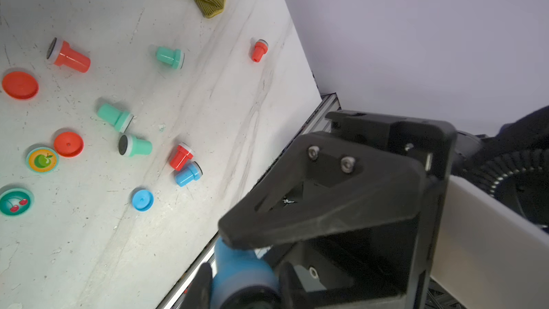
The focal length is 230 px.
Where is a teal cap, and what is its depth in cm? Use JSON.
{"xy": [171, 56], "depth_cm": 32.5}
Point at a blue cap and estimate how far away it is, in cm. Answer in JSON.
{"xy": [141, 199], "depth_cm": 30.7}
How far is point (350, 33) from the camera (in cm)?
54.7
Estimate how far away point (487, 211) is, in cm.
9.7
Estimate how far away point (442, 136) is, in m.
0.106
